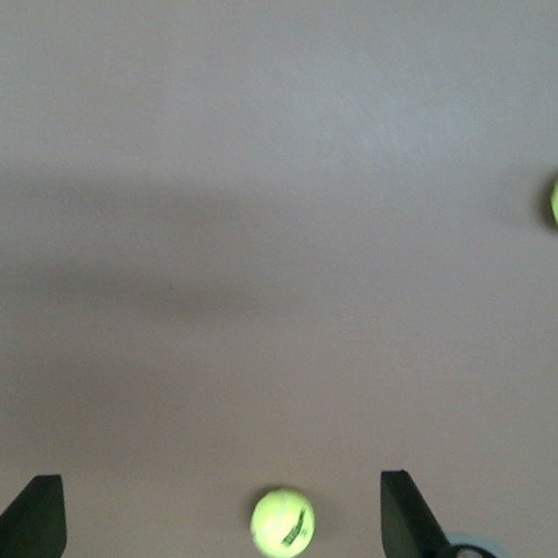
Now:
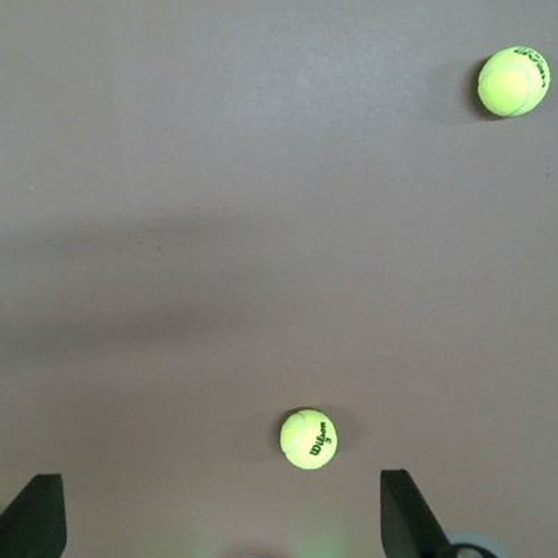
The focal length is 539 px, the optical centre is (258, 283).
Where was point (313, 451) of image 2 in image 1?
[284, 542]
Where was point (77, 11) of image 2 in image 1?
[141, 19]
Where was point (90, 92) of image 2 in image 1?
[136, 106]
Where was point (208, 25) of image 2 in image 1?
[278, 65]
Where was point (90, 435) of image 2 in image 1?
[52, 462]
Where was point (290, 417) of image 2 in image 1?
[269, 494]
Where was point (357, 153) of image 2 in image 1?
[405, 235]
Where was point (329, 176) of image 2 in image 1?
[370, 253]
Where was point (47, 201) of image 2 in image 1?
[63, 210]
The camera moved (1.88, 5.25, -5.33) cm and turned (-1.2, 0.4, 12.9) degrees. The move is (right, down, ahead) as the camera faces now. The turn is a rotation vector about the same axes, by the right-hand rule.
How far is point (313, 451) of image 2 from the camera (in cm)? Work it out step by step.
Same point in image 1: (284, 542)
Lens distortion: small
Without the rotation = (284, 542) rotated by (1.2, -0.4, -12.9) degrees = (335, 516)
Parallax in y = 516 - 451 = 65 px
Pixels from centre = 516 - 283 = 233 px
Depth = (focal length * move down - pixels from centre * move ahead) / parallax = (539 * 5.25 - 233 * (-5.33)) / 65 = (2829.75 - (-1241.89)) / 65 = 4071.64 / 65 = 62.6 cm
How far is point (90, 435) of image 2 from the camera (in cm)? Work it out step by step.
Same point in image 1: (52, 462)
Lens distortion: small
Without the rotation = (52, 462) rotated by (1.2, -0.4, -12.9) degrees = (93, 492)
Parallax in y = 492 - 435 = 57 px
Pixels from centre = 492 - 283 = 209 px
Depth = (focal length * move down - pixels from centre * move ahead) / parallax = (539 * 5.25 - 209 * (-5.33)) / 57 = (2829.75 - (-1113.97)) / 57 = 3943.72 / 57 = 69.2 cm
